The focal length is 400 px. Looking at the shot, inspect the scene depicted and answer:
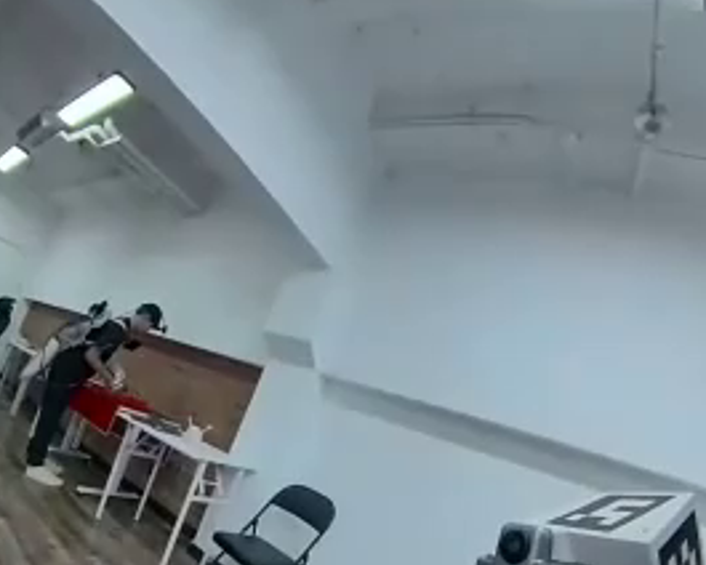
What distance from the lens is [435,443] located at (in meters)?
2.09

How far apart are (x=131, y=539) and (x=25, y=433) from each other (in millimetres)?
2048

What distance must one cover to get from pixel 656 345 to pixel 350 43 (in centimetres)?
242.3

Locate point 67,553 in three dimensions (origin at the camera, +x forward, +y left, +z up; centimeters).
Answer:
(138.4, 142.7, -129.4)

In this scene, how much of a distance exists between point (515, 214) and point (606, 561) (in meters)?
2.64

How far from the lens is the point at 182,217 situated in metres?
4.14

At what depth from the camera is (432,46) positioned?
2370 millimetres

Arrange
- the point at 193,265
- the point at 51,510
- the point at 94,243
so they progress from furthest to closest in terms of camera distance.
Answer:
the point at 94,243
the point at 193,265
the point at 51,510

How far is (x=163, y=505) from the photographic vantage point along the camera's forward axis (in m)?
2.56

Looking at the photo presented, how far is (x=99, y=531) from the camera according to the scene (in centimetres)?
179.2

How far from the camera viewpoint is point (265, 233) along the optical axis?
11.608 ft

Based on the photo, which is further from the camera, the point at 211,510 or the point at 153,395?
the point at 153,395

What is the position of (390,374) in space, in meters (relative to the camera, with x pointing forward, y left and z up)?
(2.322, -0.226, -0.526)

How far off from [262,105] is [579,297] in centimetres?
192.3

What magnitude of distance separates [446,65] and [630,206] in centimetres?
135.1

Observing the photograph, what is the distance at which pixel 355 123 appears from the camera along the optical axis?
2722 mm

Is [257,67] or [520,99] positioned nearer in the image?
[257,67]

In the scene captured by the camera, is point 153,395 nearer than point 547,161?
No

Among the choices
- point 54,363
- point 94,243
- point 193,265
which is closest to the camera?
point 54,363

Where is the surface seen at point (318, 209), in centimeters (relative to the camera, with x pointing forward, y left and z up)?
(248.4, 20.2, 44.4)

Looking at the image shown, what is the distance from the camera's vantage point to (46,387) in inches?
88.79

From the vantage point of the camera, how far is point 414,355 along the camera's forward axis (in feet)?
7.65

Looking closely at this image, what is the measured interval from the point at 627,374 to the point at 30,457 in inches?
147.89
